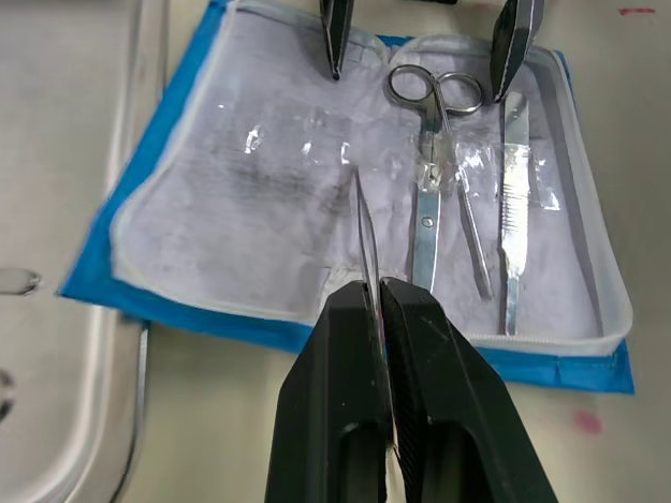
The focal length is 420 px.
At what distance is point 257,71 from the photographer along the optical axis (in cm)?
16.4

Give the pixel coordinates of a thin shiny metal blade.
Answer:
(363, 225)

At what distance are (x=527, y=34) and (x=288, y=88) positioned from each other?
9.4cm

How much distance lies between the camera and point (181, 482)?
104mm

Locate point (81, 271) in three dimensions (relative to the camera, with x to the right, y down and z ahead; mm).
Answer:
(-70, 6, 116)

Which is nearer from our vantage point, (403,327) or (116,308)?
(403,327)

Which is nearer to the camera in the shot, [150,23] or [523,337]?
[523,337]

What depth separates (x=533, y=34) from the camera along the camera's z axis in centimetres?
16.3

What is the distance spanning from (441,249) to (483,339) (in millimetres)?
29

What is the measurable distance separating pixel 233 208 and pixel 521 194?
0.093 m

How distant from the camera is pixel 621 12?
0.196 m

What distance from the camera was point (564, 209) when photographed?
0.138 metres

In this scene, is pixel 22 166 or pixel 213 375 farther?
pixel 22 166

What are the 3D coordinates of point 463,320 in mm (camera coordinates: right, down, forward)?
(36, 19, 119)

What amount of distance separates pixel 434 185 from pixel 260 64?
0.085 m

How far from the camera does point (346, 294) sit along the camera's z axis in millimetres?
85

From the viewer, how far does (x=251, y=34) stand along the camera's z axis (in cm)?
17.2

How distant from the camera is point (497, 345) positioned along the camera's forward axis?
0.371ft
